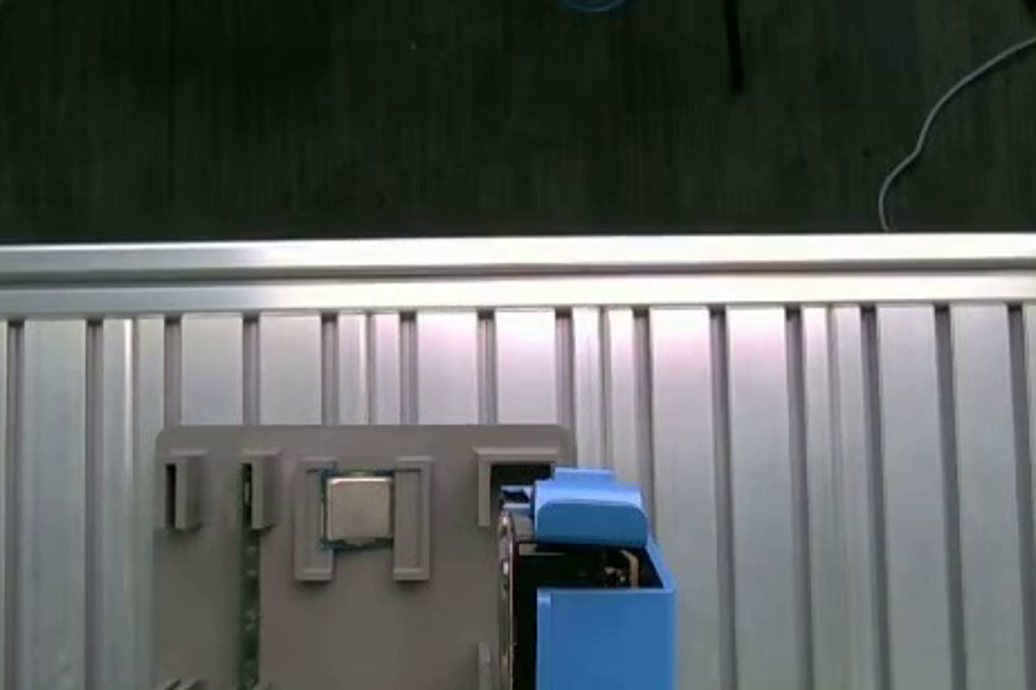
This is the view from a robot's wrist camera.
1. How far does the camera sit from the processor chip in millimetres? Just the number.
427
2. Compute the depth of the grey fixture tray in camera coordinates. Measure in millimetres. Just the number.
432
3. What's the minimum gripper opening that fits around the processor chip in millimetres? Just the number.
32
